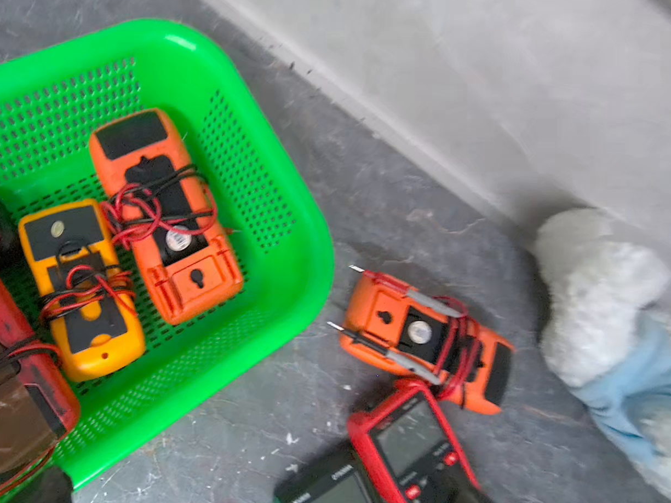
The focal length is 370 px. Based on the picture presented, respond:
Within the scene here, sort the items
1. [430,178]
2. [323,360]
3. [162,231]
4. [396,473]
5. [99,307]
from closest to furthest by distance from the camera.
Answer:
[99,307] → [162,231] → [396,473] → [323,360] → [430,178]

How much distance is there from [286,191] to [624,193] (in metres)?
0.36

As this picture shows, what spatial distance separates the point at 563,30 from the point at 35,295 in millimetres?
493

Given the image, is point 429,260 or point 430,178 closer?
point 429,260

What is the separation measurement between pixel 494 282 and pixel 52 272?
18.40 inches

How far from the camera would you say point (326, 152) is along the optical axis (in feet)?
1.42

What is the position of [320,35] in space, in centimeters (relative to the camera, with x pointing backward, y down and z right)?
(-44.1, -23.0, -2.2)

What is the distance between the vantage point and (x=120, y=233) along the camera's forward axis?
26.8 cm

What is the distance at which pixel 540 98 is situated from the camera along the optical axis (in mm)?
410

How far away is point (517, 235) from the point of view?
52.0 centimetres

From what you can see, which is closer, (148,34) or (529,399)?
(148,34)

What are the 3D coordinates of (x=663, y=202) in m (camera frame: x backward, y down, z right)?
(-0.448, -0.043, 0.313)

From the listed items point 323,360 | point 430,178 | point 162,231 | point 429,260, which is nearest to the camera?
point 162,231

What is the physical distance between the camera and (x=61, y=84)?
0.820 feet

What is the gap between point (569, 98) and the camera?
400 millimetres

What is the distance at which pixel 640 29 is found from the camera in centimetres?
34.5

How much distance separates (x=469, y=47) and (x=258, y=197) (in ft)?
0.80

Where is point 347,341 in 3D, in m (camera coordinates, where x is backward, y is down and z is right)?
(-0.367, 0.083, 0.008)

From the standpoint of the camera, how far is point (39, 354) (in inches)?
8.47

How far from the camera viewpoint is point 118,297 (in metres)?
0.26

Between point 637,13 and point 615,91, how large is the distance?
0.197 ft

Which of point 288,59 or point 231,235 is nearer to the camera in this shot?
point 231,235

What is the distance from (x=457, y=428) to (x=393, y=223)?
21.6 centimetres
